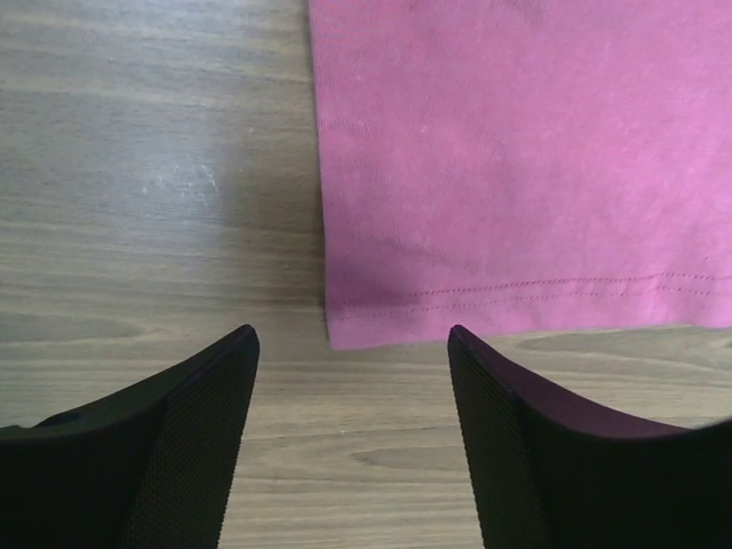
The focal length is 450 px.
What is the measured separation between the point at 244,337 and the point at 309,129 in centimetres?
6.6

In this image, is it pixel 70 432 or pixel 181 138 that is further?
pixel 181 138

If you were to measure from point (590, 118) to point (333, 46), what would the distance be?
0.083 meters

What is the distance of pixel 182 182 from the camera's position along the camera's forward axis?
139 mm

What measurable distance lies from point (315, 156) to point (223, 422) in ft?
0.267

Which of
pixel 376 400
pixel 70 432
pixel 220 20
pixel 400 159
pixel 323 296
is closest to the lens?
pixel 70 432

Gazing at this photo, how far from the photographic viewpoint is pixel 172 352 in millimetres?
169

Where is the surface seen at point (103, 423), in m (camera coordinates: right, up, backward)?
(-0.043, -0.023, -0.072)

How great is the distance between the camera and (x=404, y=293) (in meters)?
0.166

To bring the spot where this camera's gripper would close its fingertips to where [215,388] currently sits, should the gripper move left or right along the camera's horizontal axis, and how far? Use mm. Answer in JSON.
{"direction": "left", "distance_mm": 31}

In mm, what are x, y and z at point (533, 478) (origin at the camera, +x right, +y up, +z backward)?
(27, -33, -73)

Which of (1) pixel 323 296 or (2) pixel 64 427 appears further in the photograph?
(1) pixel 323 296

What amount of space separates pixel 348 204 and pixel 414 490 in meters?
0.154

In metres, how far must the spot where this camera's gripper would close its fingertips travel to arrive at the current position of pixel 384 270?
0.027

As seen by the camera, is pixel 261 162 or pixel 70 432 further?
pixel 261 162

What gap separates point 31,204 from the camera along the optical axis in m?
0.137

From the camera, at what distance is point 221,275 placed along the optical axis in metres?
0.155

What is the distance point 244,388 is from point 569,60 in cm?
13.8

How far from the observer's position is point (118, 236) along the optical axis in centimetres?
14.5

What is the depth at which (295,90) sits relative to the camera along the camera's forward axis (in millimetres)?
129

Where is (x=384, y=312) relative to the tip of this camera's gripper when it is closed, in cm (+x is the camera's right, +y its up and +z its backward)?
(1.2, 0.6, -2.0)

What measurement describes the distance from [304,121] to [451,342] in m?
0.085

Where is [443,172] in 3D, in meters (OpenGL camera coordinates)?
(0.024, 0.035, -0.145)

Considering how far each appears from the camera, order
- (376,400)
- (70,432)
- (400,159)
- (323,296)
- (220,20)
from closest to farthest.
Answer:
1. (70,432)
2. (220,20)
3. (400,159)
4. (323,296)
5. (376,400)

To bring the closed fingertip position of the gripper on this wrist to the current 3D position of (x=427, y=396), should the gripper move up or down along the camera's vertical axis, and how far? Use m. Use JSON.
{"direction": "down", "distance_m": 0.031}

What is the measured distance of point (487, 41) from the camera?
0.127 m

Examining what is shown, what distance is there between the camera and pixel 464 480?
0.224 m
